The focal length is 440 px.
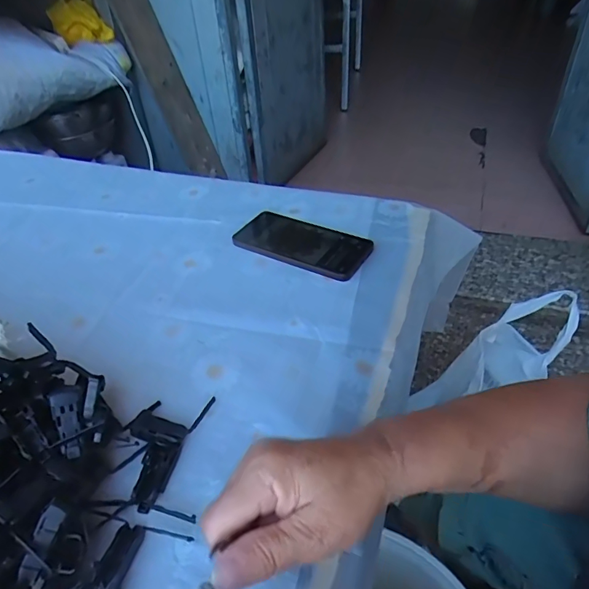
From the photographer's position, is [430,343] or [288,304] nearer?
[288,304]

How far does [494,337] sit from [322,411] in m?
0.521

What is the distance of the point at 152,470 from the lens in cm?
33.1

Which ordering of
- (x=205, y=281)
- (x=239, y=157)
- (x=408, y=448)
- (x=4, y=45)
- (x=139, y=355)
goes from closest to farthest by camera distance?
1. (x=408, y=448)
2. (x=139, y=355)
3. (x=205, y=281)
4. (x=4, y=45)
5. (x=239, y=157)

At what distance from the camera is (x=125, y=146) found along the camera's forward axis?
150.8cm

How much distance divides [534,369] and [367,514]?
62.9 cm

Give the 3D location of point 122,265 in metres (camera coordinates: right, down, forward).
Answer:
(-0.214, -0.035, 0.548)

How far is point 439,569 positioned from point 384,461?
27.9cm

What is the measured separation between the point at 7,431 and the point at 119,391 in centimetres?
10.4

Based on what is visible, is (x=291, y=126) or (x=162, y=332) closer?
(x=162, y=332)

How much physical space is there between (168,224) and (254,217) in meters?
0.121

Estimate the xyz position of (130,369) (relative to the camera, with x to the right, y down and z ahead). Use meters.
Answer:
(-0.152, 0.070, 0.411)

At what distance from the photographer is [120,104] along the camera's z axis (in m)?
1.370

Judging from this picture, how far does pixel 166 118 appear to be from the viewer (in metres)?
1.324

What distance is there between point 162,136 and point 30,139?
396 millimetres

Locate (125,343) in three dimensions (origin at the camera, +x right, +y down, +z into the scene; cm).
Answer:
(-16.6, 4.8, 43.6)

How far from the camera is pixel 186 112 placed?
4.445ft

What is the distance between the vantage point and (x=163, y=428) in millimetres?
355

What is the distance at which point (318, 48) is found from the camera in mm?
1652

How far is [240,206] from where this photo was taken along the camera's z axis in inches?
24.49

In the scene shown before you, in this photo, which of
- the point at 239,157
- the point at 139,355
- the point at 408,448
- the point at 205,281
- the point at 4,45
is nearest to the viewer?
the point at 408,448

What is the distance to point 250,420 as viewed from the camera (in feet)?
1.205
